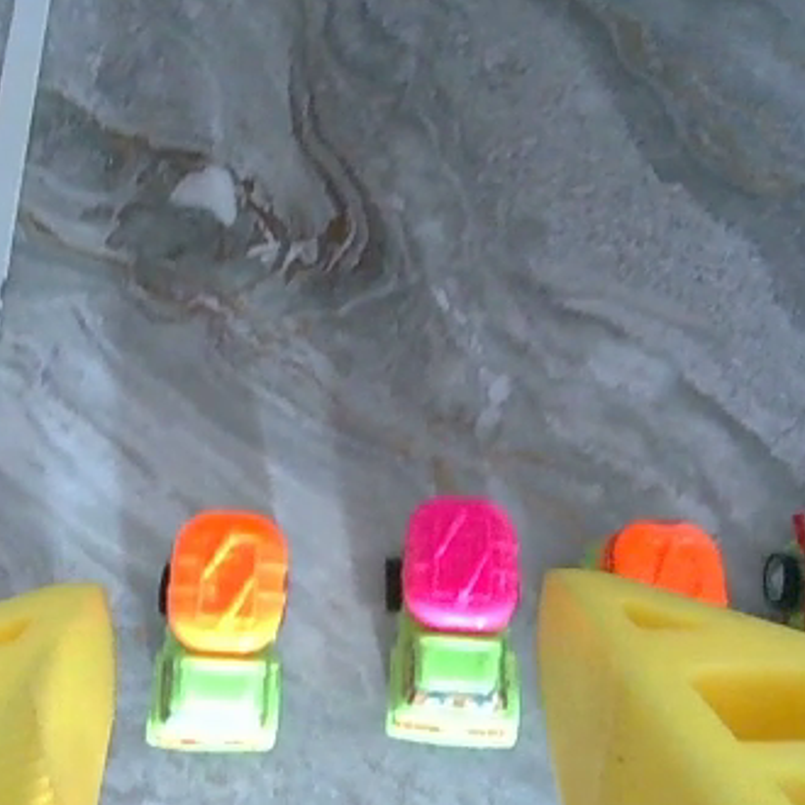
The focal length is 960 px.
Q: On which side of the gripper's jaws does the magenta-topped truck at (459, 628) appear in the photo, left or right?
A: Right.
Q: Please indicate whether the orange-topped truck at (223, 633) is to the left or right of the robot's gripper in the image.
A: Left.
